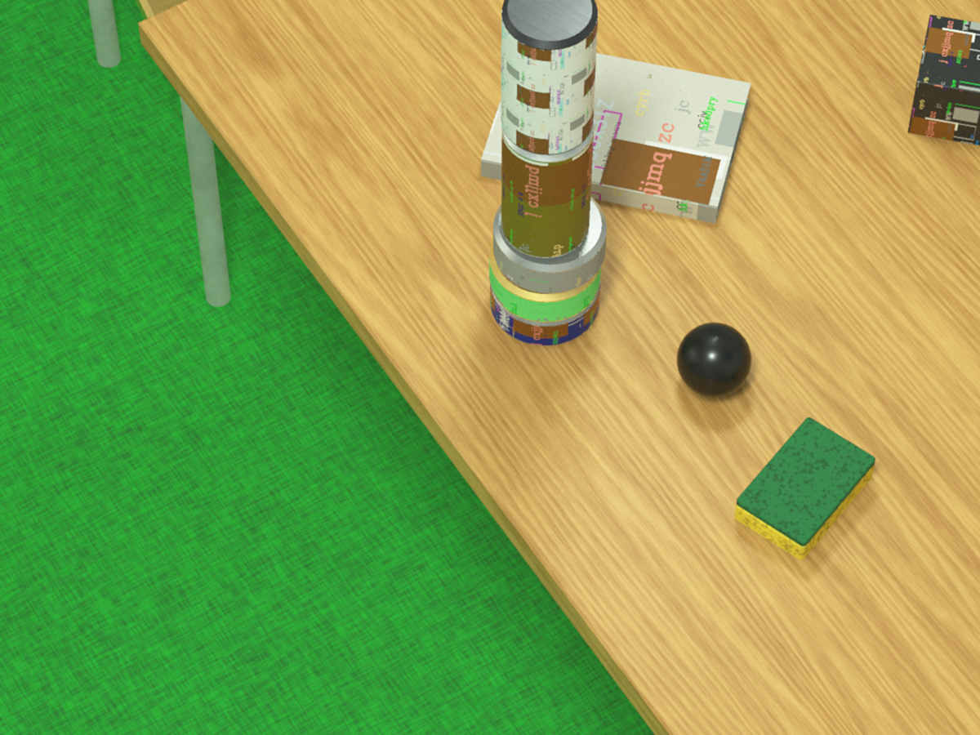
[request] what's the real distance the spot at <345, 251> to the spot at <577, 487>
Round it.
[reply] That's roughly 0.3 metres.
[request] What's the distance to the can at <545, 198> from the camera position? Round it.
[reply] Roughly 2.2 metres from the viewpoint.
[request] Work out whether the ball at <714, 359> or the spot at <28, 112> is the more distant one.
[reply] Looks like the spot at <28, 112>.
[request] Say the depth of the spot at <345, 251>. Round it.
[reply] That's 2.4 metres.
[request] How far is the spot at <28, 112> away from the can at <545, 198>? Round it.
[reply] Estimated: 1.5 metres.
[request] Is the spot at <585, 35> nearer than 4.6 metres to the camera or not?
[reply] Yes.
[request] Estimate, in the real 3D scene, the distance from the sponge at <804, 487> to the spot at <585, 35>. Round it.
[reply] They're about 0.4 metres apart.
